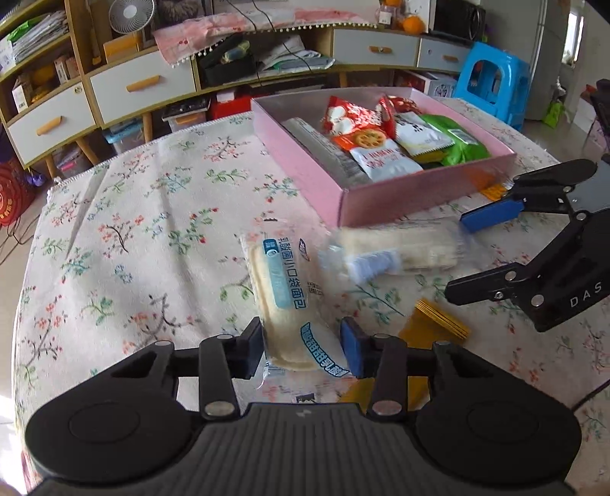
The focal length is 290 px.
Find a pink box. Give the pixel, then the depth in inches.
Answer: 381,206, 7.8 inches
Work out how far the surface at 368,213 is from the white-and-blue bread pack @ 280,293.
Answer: About 3.7 inches
